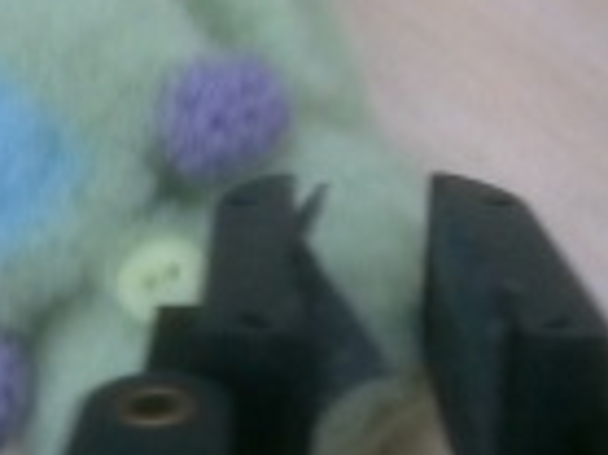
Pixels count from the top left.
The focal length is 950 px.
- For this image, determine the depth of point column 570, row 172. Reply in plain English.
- It's about 14.7 cm away.
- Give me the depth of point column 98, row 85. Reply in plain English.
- I'd estimate 9.4 cm.
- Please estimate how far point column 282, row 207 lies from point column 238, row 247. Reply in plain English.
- About 0.8 cm.
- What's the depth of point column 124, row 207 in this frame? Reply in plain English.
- Close to 9.4 cm.
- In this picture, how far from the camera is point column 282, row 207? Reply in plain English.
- I'd say 8.8 cm.
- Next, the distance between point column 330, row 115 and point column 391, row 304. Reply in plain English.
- Estimated: 2.4 cm.
